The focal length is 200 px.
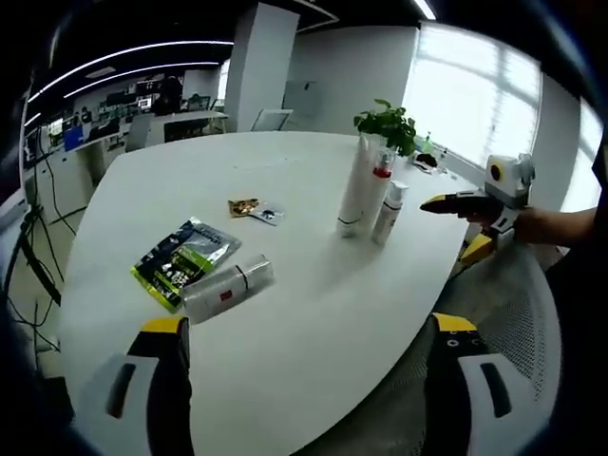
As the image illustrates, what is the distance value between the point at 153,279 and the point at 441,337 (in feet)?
1.033

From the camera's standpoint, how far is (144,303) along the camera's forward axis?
0.182m

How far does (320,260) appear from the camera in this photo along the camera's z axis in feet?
1.022

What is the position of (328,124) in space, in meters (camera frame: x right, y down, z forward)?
(0.314, -1.659, 2.948)

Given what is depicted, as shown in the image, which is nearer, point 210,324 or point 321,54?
point 210,324

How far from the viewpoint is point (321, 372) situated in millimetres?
171

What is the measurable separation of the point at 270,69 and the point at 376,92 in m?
1.569

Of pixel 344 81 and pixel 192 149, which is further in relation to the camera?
pixel 344 81

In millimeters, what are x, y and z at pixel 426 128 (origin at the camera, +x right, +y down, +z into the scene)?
(1466, -1233, 1978)

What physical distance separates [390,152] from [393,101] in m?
2.547

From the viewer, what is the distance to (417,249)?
0.378 metres

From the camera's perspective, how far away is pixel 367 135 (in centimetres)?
26.5

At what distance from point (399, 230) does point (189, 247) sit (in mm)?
424

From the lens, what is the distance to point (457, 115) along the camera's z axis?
63.20 inches

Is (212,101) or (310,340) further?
(212,101)

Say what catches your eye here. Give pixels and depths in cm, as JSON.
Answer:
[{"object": "green sachet pack", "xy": [181, 259], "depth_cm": 25.3}, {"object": "white bottle", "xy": [226, 290], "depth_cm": 21.3}, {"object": "potted plant", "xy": [389, 128], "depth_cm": 88.6}]

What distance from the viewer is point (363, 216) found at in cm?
37.4

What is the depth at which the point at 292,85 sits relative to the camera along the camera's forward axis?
3146mm
